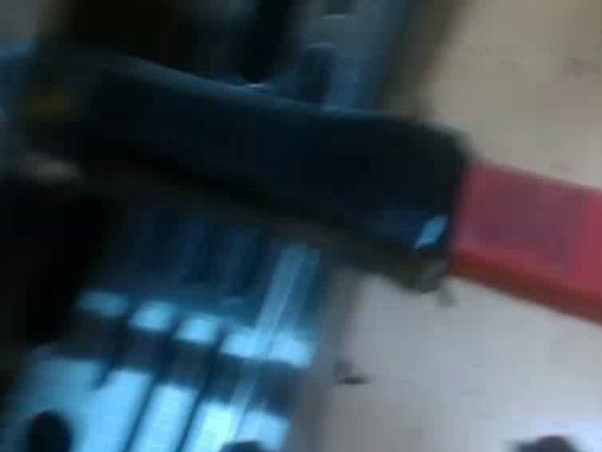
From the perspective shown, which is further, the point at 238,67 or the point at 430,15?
the point at 430,15

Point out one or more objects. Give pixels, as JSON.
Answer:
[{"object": "handle", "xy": [246, 150]}]

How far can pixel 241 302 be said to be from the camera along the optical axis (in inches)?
12.25

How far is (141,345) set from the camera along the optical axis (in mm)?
310

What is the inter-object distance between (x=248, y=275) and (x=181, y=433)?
0.178ft

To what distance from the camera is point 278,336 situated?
306 millimetres

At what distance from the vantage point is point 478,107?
1.272 ft

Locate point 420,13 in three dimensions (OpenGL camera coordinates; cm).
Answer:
(4.9, 8.6, -39.9)

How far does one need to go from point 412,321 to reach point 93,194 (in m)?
0.124

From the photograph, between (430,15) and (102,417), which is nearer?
(102,417)

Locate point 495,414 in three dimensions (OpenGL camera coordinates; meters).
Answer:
(0.071, -0.068, -0.345)

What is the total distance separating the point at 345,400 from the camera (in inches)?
13.90

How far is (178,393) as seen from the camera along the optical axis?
0.303 metres

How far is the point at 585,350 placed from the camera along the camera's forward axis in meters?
0.349

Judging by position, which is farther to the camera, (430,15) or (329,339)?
(430,15)

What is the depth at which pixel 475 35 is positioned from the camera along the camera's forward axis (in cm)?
39.9

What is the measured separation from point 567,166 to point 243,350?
0.505ft

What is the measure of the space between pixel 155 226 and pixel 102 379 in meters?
0.053
